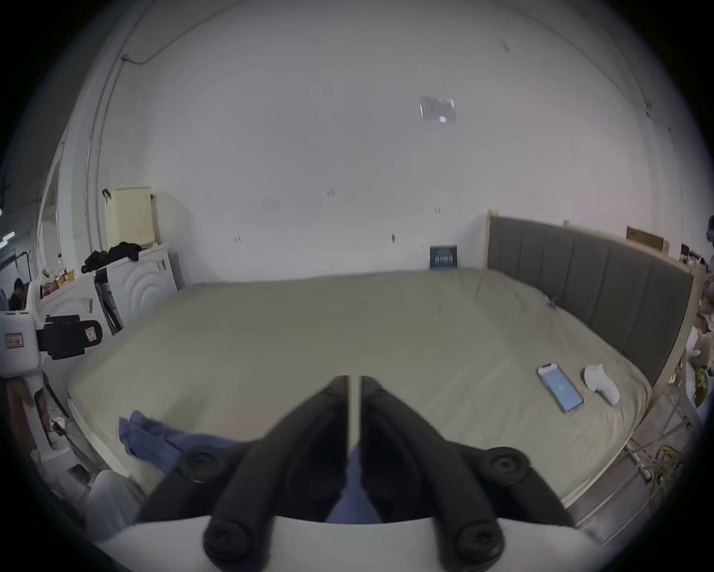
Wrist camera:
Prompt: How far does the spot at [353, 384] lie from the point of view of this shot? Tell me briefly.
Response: Somewhere near 41.7cm.

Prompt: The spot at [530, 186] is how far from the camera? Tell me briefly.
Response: It's 100.3cm away.

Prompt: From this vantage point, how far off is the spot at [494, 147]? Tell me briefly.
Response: Around 94.3cm.

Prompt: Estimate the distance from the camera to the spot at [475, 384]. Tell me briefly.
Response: 37.0cm, roughly.

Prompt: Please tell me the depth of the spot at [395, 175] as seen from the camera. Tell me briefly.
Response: Looks like 105.6cm.

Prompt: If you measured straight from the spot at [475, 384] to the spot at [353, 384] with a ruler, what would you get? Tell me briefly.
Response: 26.1cm

